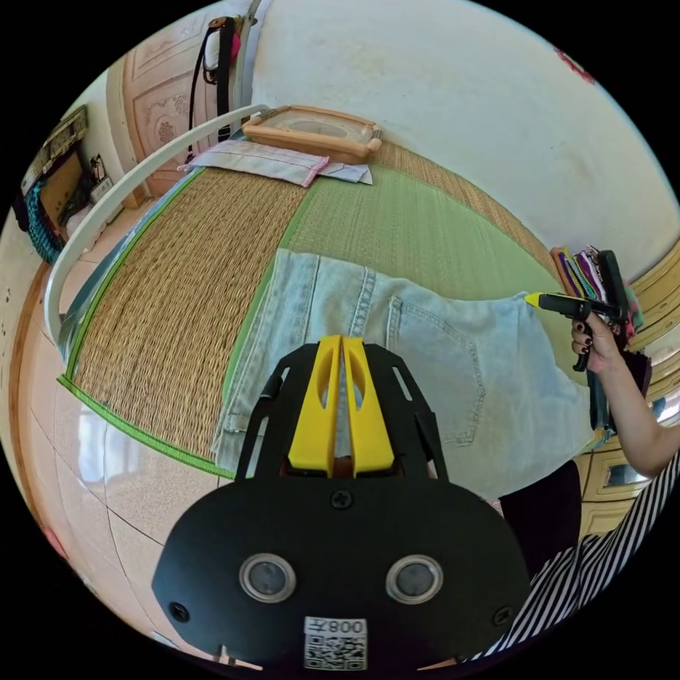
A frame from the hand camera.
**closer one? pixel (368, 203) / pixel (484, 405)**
Pixel (484, 405).

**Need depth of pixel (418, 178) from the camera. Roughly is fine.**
48 cm.

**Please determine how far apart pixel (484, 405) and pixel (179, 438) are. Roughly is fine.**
42 cm.

